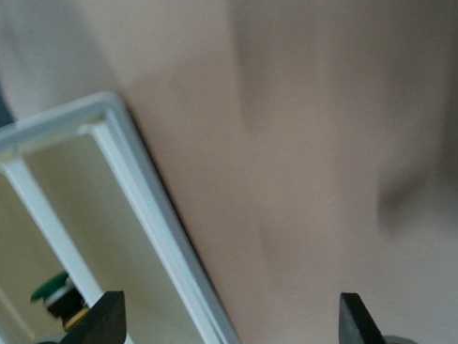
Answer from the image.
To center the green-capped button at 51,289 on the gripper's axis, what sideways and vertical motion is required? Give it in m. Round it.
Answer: Left: 0.17 metres / down: 0.05 metres
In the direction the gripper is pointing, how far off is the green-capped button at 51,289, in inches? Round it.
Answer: 6 inches
